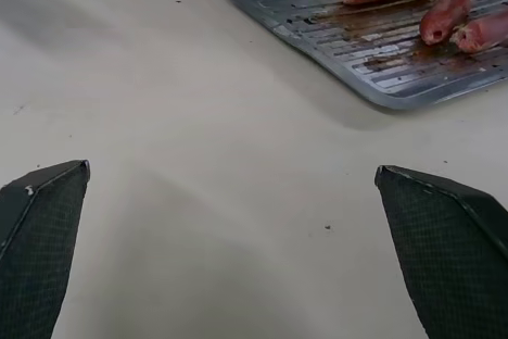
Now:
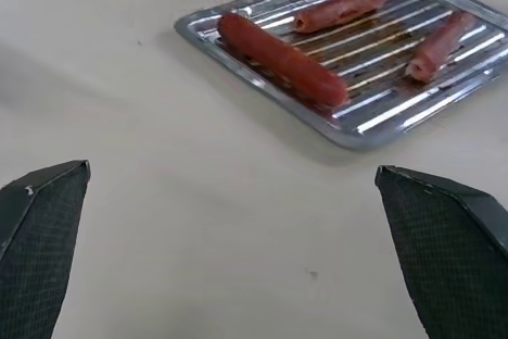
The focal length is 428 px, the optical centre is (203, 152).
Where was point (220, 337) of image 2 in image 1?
[223, 276]
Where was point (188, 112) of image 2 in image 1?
[220, 67]
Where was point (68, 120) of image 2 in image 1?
[100, 63]
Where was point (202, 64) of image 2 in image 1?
[241, 25]
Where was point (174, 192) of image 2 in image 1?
[195, 137]
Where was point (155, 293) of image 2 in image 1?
[162, 226]
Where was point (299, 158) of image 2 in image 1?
[330, 120]
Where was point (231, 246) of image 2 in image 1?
[247, 193]
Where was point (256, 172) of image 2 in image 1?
[283, 128]
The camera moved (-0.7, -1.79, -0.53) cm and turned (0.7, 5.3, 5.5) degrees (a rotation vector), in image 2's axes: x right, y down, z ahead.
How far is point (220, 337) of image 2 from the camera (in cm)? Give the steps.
In image 1: (223, 276)
Lens distortion: small
Corrected for the turn = (223, 276) rotated by (-0.7, -5.3, -5.5) degrees = (196, 281)
Shift in y = 281 - 337 = -56 px
Pixels from centre = 281 - 152 = 129 px
Depth = (focal length · move down - pixels from centre · move ahead) / shift = (428 · (-1.79) - 129 · (-0.53)) / (-56) = (-766.12 - (-68.37)) / (-56) = -697.75 / (-56) = 12.5 cm
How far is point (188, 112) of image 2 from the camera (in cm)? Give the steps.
In image 1: (220, 67)
Lens distortion: small
Corrected for the turn = (220, 67) rotated by (-0.7, -5.3, -5.5) degrees = (172, 73)
Shift in y = 73 - 112 = -39 px
Pixels from centre = 73 - 152 = -79 px
Depth = (focal length · move down - pixels from centre · move ahead) / shift = (428 · (-1.79) - (-79) · (-0.53)) / (-39) = (-766.12 - 41.87) / (-39) = -807.99 / (-39) = 20.7 cm
